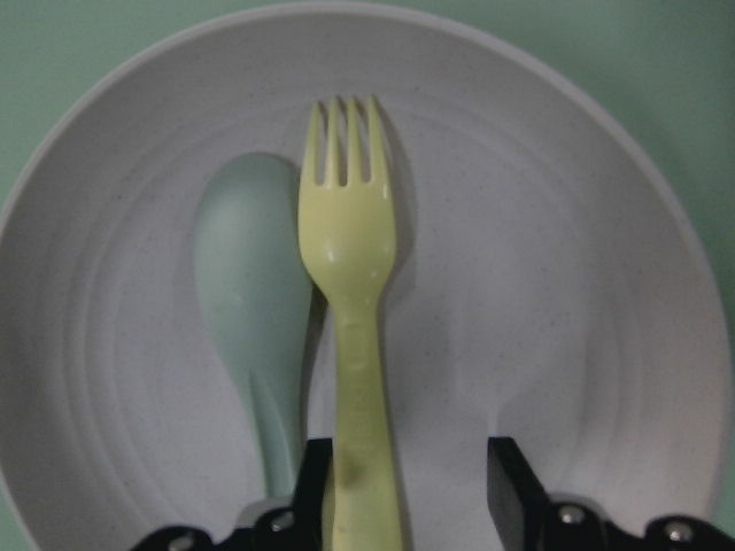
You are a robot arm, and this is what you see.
(1) Quick one: depth of the grey-green spoon @ 247,287?
A. 293mm
B. 142mm
Solution: B
(2) how far away is the pale-yellow fork @ 351,263 from the camera in this shot
A. 71mm
B. 282mm
C. 142mm
D. 560mm
Solution: C
(3) I want the one farther from the camera, the spot at 242,28 or the spot at 294,114.
A. the spot at 294,114
B. the spot at 242,28
Solution: A
(4) Camera distance of the spot at 348,321?
A. 148mm
B. 45mm
C. 81mm
Solution: A
(5) what is distance between the grey-green spoon @ 247,287 and the pale-yellow fork @ 351,263
A. 61mm
B. 29mm
Solution: B
(6) How far is the spot at 516,38 from where the picture was taken?
A. 631mm
B. 385mm
C. 235mm
D. 143mm
Solution: D
(7) So how far away from us is the spot at 106,57 in this picture?
A. 159mm
B. 79mm
Solution: A
(8) Guess how far the spot at 116,231 is from the lens.
A. 318mm
B. 656mm
C. 154mm
Solution: C
